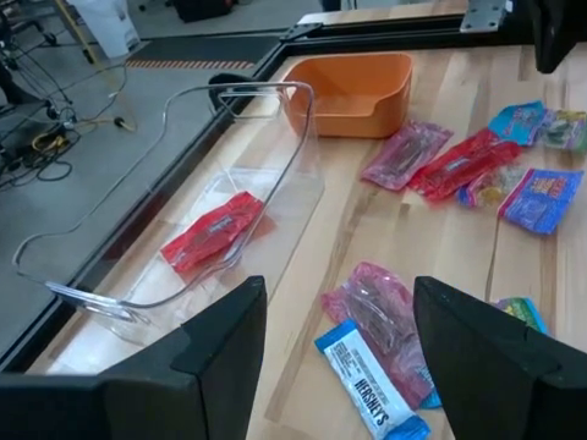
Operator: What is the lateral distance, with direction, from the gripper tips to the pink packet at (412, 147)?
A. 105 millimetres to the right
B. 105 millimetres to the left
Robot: A
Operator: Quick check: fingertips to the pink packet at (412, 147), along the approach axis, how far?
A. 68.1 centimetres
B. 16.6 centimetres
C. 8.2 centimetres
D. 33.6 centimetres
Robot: D
